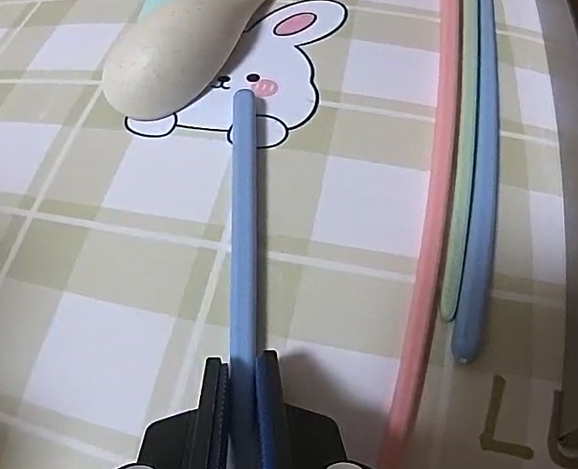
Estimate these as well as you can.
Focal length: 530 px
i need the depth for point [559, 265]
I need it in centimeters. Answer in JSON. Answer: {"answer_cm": 14.4}
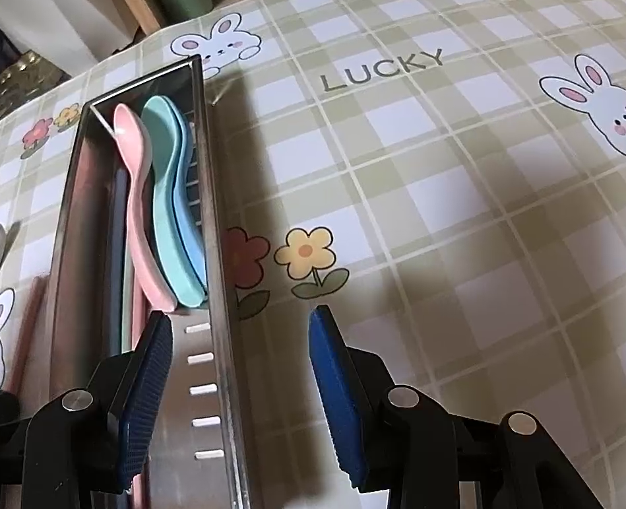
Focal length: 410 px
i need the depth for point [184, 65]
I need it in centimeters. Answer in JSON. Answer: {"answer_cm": 24.5}
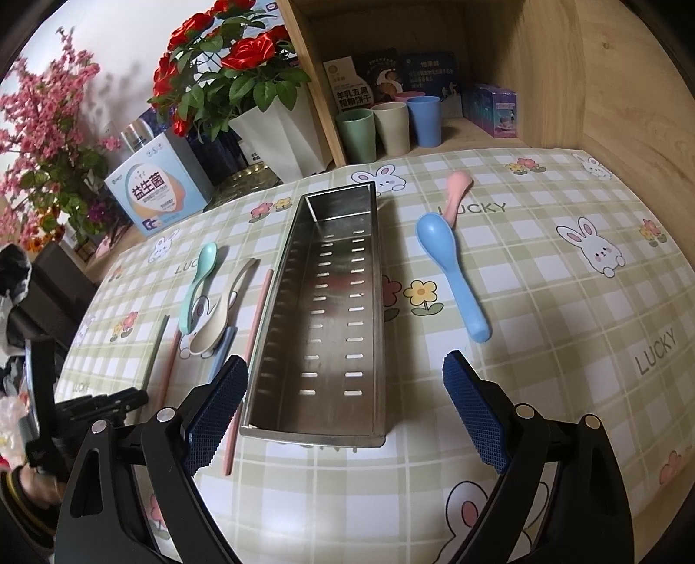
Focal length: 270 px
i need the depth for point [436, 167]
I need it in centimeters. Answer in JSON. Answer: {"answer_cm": 38.0}
